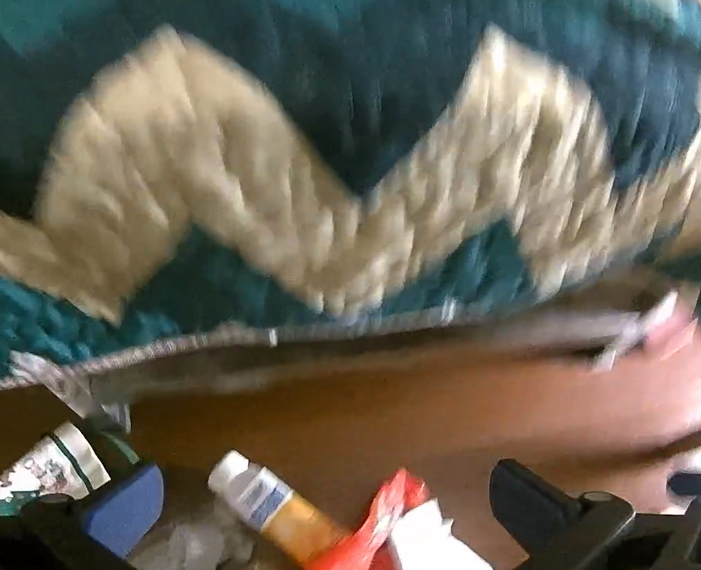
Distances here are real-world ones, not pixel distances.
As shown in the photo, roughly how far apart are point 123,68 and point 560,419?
1.785ft

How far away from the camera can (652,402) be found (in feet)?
1.870

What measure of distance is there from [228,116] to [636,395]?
596mm

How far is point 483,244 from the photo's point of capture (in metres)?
0.277

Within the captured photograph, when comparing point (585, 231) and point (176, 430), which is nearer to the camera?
point (585, 231)

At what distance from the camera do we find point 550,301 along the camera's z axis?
1.607 feet

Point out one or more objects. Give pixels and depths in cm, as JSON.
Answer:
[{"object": "teal-and-cream zigzag quilted blanket", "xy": [305, 109], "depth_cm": 19.3}, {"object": "brown wooden floor", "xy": [402, 414], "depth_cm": 52.8}]

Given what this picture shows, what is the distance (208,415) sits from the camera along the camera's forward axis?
0.502 m

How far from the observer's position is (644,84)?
24.3cm

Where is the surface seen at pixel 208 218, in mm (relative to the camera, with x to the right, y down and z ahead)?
(-61, -30, 218)

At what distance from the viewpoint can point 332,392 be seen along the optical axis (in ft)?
1.747

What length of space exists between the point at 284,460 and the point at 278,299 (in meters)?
0.263

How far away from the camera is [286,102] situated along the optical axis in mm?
191

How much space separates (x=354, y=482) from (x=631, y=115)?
406 millimetres

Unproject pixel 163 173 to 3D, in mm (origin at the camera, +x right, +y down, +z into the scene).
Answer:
(-74, -46, 194)

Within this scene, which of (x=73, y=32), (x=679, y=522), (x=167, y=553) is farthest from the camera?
(x=167, y=553)

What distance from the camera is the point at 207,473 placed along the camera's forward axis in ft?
1.543

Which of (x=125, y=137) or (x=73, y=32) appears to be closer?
(x=125, y=137)
